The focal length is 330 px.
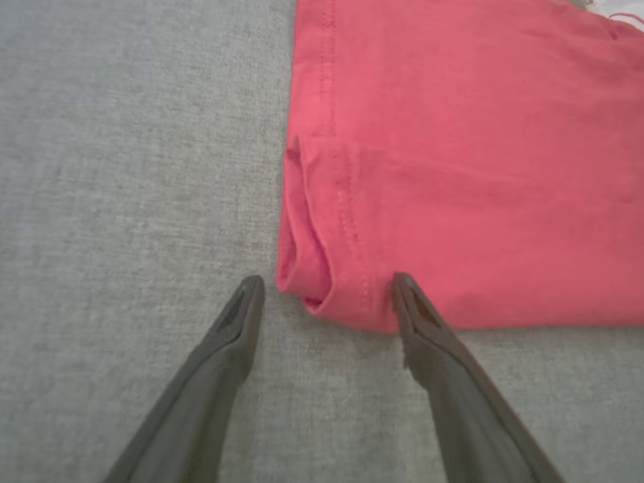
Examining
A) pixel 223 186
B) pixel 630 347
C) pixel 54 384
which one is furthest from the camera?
pixel 630 347

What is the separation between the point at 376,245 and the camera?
0.363ft

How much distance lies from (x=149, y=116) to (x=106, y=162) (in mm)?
22

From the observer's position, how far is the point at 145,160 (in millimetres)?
106

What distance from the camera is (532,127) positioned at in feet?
0.538

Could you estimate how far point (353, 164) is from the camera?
112 mm

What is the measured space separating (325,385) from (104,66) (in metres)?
0.133

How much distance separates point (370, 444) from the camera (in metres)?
0.092

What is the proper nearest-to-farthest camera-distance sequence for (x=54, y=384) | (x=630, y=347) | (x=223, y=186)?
(x=54, y=384) → (x=223, y=186) → (x=630, y=347)

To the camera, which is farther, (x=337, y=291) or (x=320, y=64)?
(x=320, y=64)

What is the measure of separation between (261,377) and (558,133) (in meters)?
0.186

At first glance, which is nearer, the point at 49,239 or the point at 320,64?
the point at 49,239

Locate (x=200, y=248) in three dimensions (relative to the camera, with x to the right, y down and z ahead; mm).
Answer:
(-37, 2, 99)

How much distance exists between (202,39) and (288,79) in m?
0.038

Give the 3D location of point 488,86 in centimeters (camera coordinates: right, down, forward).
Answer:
(8.6, -8.0, 16.9)

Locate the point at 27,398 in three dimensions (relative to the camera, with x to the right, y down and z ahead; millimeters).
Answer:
(-71, 38, 75)

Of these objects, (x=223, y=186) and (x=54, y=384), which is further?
(x=223, y=186)

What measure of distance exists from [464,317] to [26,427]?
5.01 inches

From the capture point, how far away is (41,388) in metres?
0.077

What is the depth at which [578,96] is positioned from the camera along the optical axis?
7.38 inches

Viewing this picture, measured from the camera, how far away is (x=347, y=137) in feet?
0.405

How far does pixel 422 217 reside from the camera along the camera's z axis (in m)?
0.122

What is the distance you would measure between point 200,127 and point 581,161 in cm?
18.0
